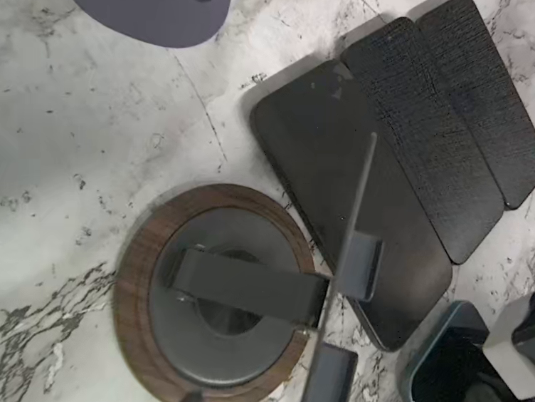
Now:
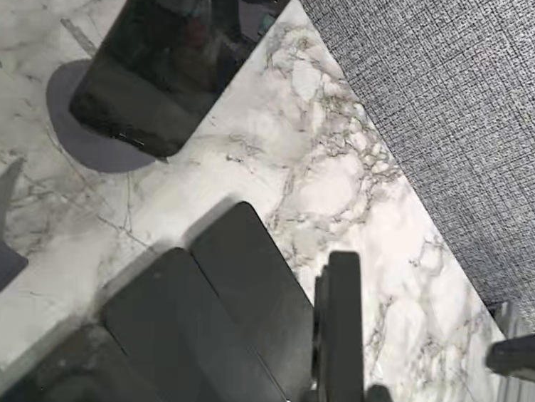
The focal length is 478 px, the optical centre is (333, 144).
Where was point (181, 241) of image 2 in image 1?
[407, 15]
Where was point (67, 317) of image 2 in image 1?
[313, 53]
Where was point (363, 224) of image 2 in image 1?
out of view
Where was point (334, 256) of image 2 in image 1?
moved
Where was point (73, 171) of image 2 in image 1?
out of view
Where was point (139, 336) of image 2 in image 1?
[374, 87]
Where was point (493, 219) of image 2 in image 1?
out of view
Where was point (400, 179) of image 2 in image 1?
out of view
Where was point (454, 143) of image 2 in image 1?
out of view
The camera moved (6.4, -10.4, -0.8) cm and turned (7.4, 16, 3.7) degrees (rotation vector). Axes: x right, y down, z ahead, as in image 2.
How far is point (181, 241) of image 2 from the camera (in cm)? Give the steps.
In image 1: (407, 15)
Lens distortion: small, but non-square pixels can throw off triangulation
Estimated depth ~ 35.1 cm
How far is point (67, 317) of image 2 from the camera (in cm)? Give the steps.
In image 1: (313, 53)
Lens distortion: small, but non-square pixels can throw off triangulation
Estimated depth ~ 27.8 cm
